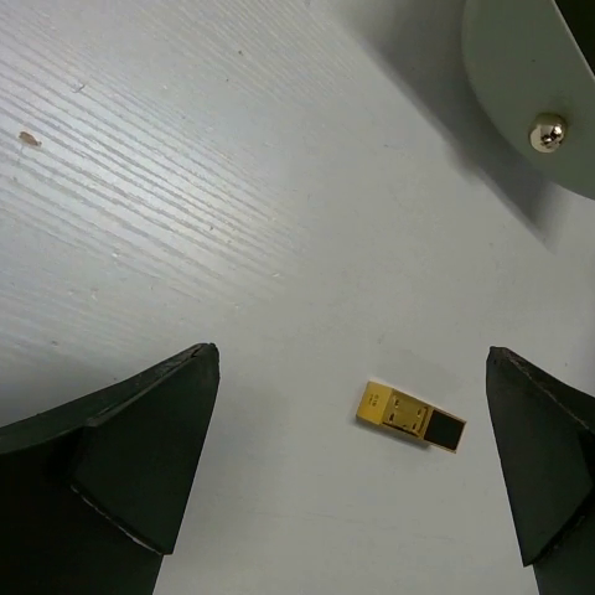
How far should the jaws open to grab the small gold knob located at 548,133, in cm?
2.1 cm
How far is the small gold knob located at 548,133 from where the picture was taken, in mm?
288 mm
